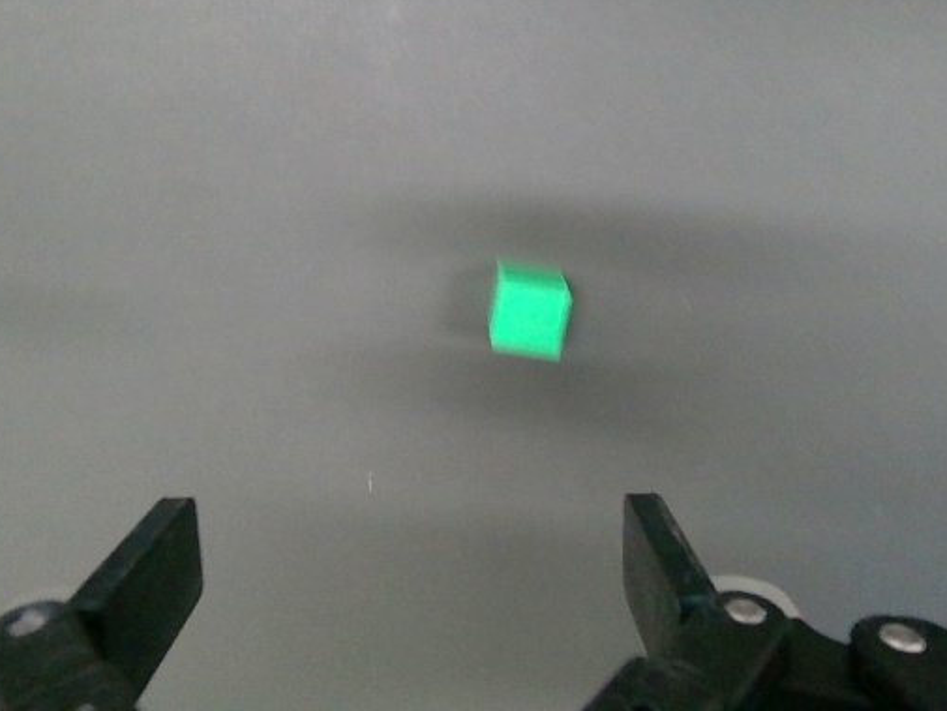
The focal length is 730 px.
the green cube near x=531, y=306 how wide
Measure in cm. Looks like 3.8 cm.
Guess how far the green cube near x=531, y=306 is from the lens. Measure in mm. 370 mm or so.
